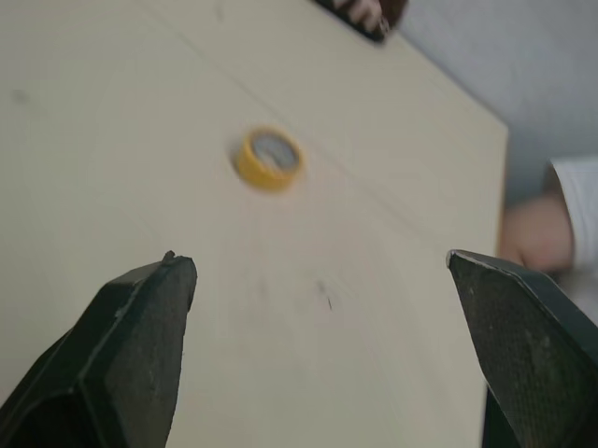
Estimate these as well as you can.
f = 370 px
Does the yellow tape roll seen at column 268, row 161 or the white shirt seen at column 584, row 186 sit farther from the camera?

Ranking the yellow tape roll seen at column 268, row 161 and the white shirt seen at column 584, row 186 by depth, the farther comes out as the white shirt.

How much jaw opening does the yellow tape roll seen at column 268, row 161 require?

To fit around the yellow tape roll seen at column 268, row 161, the fingers should spread 0.042 m.

